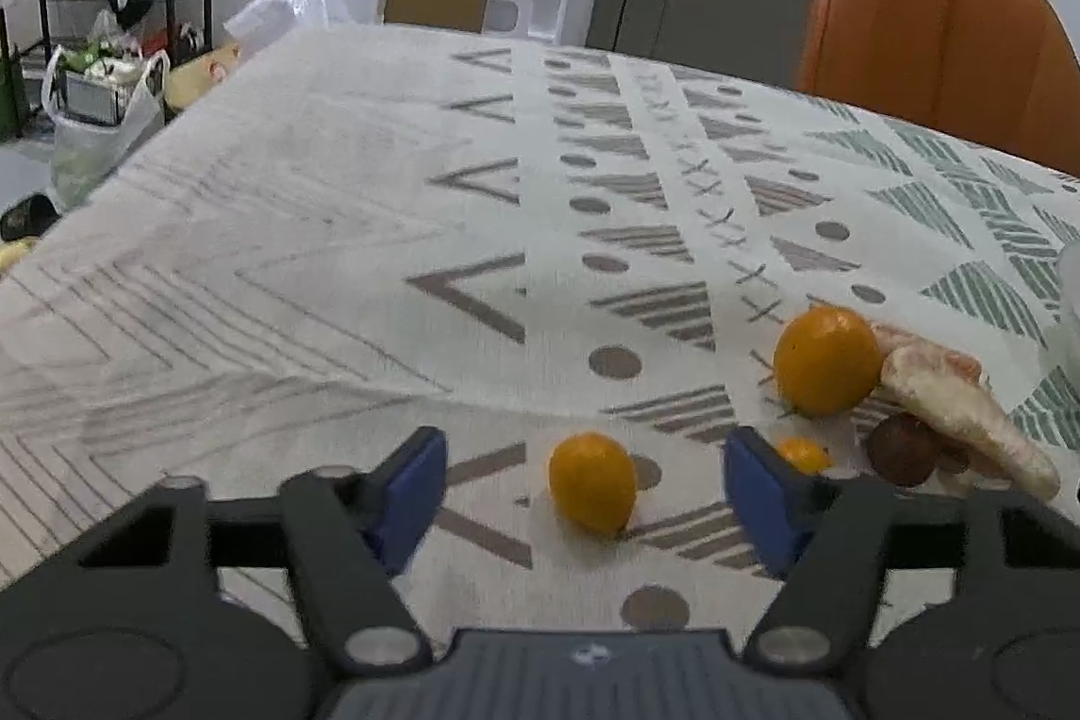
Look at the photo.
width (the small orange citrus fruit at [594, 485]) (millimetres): 26
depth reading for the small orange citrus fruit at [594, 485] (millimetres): 182
